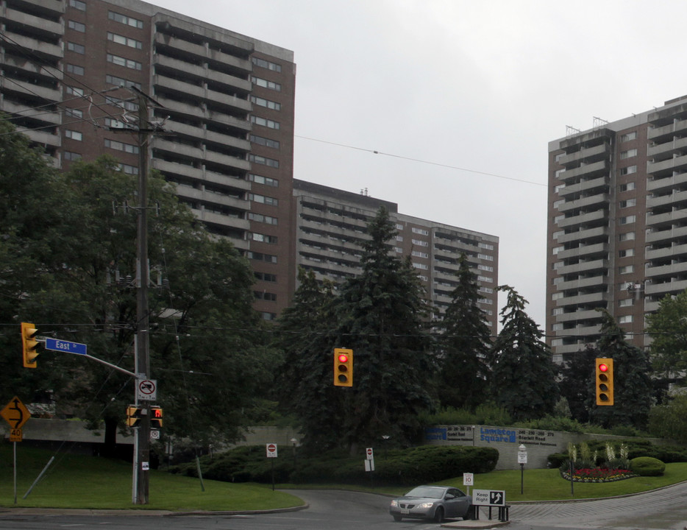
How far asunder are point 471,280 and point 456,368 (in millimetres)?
7451

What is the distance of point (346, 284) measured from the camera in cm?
5797

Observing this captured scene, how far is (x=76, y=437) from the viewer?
6231cm

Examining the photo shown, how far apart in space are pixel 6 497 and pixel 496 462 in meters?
29.2

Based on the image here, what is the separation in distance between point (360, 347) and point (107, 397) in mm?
17052

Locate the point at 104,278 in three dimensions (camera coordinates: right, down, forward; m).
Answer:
(-12.70, 0.72, 47.34)

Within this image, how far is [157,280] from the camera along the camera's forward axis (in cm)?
4800

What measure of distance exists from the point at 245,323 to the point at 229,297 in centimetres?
278

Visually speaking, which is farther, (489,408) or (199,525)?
(489,408)

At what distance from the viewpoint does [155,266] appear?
159 ft

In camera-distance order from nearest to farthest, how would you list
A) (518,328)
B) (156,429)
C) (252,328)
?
(156,429) < (252,328) < (518,328)

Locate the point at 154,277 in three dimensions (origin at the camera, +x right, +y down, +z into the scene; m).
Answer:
(-10.21, 0.70, 48.31)

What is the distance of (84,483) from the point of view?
40344 millimetres

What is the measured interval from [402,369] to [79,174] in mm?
22369

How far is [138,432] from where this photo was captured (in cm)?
3108

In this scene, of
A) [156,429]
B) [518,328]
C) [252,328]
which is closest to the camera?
[156,429]

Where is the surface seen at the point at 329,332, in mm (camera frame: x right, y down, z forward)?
(-891, 4179, 55406)

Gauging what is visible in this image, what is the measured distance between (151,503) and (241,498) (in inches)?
209

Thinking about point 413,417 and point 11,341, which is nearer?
point 11,341

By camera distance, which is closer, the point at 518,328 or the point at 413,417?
the point at 413,417

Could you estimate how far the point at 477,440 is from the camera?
54531 millimetres

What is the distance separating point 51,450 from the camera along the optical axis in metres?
52.8

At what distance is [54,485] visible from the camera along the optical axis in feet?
128
